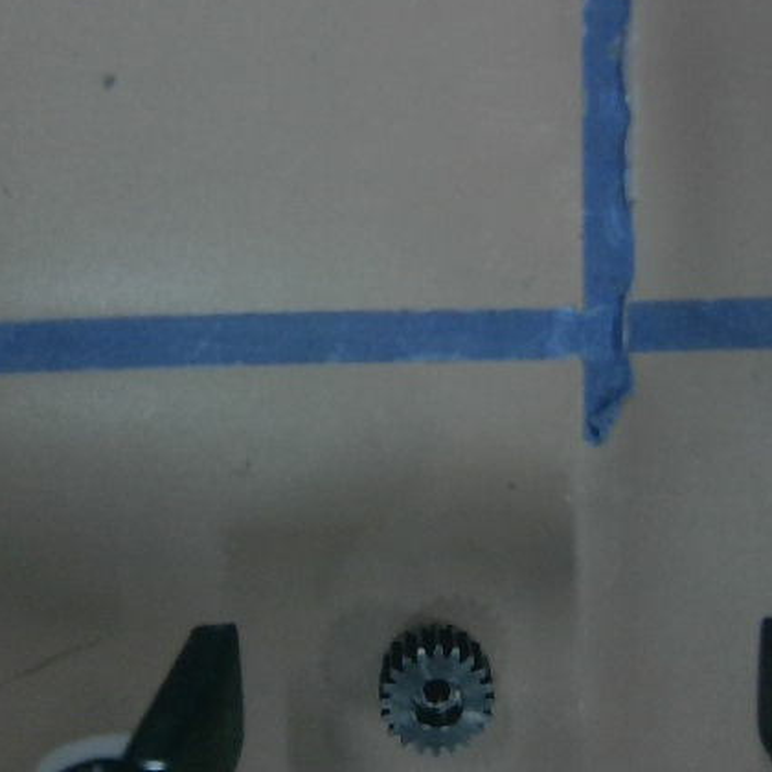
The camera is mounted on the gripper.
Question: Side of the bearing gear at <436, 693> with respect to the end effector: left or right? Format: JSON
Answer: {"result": "left"}

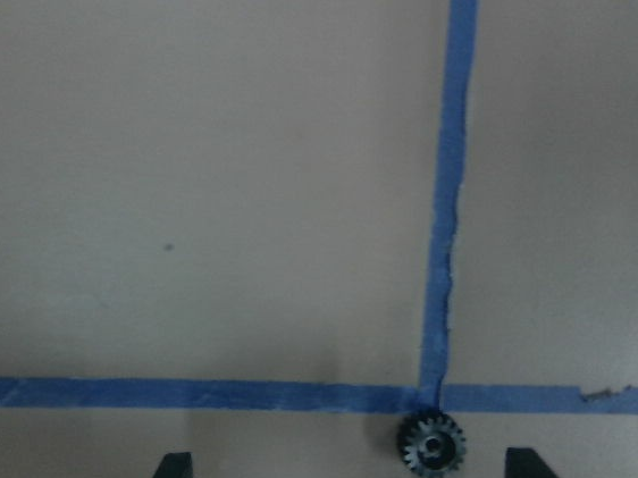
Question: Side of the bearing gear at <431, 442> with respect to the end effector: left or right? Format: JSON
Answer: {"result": "right"}

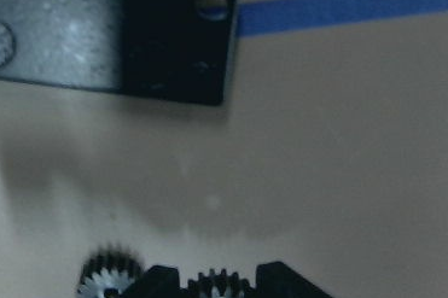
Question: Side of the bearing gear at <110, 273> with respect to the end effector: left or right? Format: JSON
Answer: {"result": "left"}

